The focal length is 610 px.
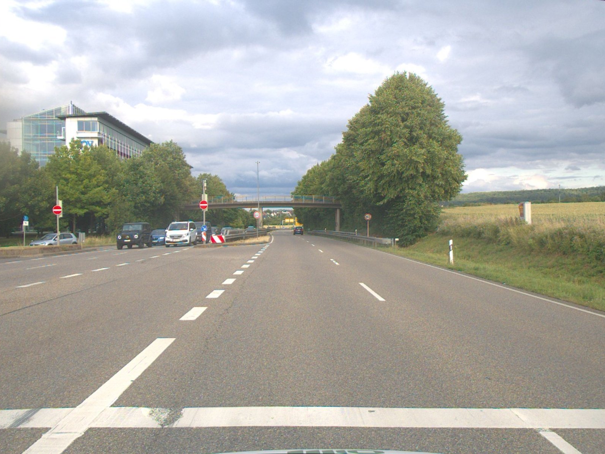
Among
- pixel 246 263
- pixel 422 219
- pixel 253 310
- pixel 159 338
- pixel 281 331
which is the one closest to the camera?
pixel 159 338

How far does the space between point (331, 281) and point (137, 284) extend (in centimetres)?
521

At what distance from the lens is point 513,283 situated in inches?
651

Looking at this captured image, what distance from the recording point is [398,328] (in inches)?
359

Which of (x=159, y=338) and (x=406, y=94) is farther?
(x=406, y=94)

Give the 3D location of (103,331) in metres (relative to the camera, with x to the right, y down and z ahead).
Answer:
(-2.89, 1.45, 8.91)

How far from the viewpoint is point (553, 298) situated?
13238 mm

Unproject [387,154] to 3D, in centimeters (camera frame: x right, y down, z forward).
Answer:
(647, -523, 4647)

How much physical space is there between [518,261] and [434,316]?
16.9 meters

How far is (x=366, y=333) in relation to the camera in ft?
28.9

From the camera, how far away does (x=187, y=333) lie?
8.64m

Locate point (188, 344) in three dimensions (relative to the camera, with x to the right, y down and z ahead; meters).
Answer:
(-1.46, 1.44, 7.85)

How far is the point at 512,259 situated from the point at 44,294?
1980cm

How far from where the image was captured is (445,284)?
16.6 meters

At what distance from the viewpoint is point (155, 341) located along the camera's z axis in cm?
814

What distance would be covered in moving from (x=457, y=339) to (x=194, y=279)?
10452 mm

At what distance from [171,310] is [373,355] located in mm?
4983

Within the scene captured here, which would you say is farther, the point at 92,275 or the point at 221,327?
the point at 92,275

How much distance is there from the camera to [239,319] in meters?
10.1

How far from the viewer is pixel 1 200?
55271 mm

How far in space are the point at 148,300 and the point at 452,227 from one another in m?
31.5

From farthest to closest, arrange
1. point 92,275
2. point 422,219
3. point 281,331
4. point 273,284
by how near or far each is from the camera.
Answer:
point 422,219
point 92,275
point 273,284
point 281,331

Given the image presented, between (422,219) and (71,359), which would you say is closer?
(71,359)
